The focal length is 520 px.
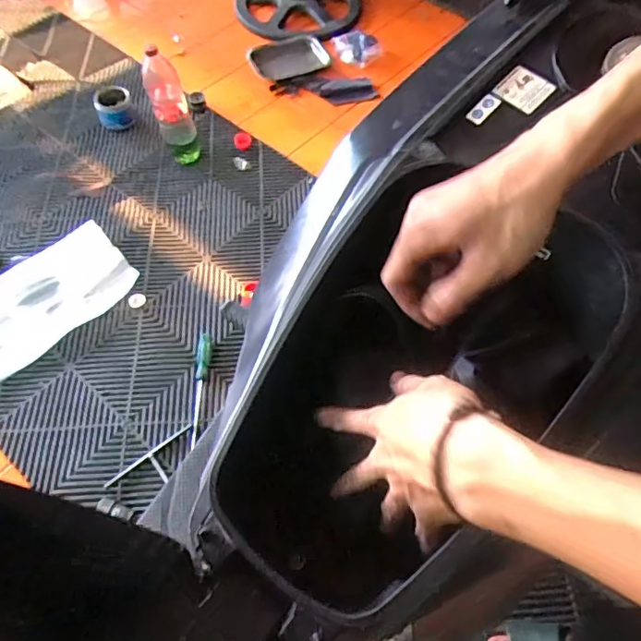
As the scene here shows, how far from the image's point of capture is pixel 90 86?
1608 mm

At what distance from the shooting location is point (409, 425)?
32.7cm

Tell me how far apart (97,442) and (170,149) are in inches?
32.11

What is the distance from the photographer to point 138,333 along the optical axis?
1.18 meters

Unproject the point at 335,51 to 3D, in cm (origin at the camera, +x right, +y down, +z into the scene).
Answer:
(5.0, -88.9, 170.1)

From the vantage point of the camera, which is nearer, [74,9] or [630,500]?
[630,500]

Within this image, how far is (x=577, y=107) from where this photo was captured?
307mm

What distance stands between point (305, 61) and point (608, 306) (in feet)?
5.20

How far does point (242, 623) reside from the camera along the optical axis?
36.5 centimetres

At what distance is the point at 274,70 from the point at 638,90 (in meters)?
1.64

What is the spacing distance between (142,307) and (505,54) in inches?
37.91

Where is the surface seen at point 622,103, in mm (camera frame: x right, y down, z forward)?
(169, -121, 288)

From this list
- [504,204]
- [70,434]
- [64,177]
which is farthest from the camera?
[64,177]

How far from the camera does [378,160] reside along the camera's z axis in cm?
46.2

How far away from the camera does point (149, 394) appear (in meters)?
1.11

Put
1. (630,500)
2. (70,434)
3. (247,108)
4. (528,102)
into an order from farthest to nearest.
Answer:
(247,108), (70,434), (528,102), (630,500)

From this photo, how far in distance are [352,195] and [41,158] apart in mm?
1321

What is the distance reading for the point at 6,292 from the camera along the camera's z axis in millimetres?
1207

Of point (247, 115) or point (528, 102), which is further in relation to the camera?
point (247, 115)

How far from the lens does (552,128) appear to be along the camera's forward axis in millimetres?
311

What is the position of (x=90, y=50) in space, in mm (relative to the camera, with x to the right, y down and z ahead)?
(-727, -856, 1632)

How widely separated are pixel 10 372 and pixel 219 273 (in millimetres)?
522
